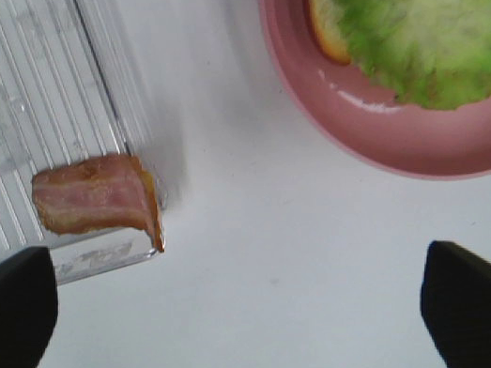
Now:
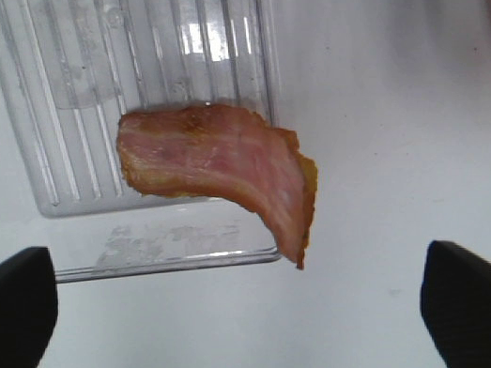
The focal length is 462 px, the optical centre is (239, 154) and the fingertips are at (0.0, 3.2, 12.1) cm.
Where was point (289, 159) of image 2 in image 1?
[137, 175]
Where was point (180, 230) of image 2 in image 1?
[88, 254]
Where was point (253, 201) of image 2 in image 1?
[142, 222]
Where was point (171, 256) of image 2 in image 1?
[79, 270]
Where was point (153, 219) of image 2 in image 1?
[68, 251]
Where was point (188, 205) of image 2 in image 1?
[95, 237]
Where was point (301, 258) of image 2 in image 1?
[160, 243]
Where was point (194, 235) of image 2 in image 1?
[98, 254]
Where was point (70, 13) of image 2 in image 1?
out of view
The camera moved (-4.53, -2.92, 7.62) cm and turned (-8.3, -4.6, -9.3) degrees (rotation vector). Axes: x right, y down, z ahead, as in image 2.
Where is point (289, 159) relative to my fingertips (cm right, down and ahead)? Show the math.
Same point in image 1: (137, 175)
Lens distortion: small
Without the rotation = (137, 175) rotated by (8.3, 4.6, 9.3) degrees = (178, 95)
Disparity in x = 178 - 289 = -111 px
Pixels from centre = 178 - 239 = -61 px
Depth = (focal length · move right - pixels from centre · move ahead) / disparity = (462 · (-4.53) - (-61) · 7.62) / (-111) = (-2092.86 - (-464.82)) / (-111) = -1628.04 / (-111) = 14.7 cm
Right of the camera = (x - centre x) · depth / focal length = (289 - 239) · 14.7 / 462 = 1.6 cm
Down from the camera = (y - centre y) · depth / focal length = (159 - 154) · 14.7 / 462 = 0.2 cm
Offset = (right, down, depth) - fingertips = (1.6, 0.2, 14.7) - (0.0, 3.2, 12.1) = (1.6, -3.0, 2.6) cm
Between the fingers? no
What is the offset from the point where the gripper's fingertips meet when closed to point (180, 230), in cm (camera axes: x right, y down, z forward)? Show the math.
Same point in image 1: (88, 254)
Lens distortion: small
Without the rotation = (88, 254) rotated by (8.3, 4.6, 9.3) degrees = (122, 163)
Disparity in y = 163 - 230 = -67 px
Pixels from centre = 163 - 154 = 9 px
Depth = (focal length · move down - pixels from centre · move ahead) / disparity = (462 · (-2.92) - 9 · 7.62) / (-67) = (-1349.04 - 68.58) / (-67) = -1417.62 / (-67) = 21.2 cm
Right of the camera = (x - centre x) · depth / focal length = (180 - 239) · 21.2 / 462 = -2.7 cm
Down from the camera = (y - centre y) · depth / focal length = (230 - 154) · 21.2 / 462 = 3.5 cm
Offset = (right, down, depth) - fingertips = (-2.7, 3.5, 21.2) - (0.0, 3.2, 12.1) = (-2.7, 0.3, 9.1) cm
Between the fingers? no
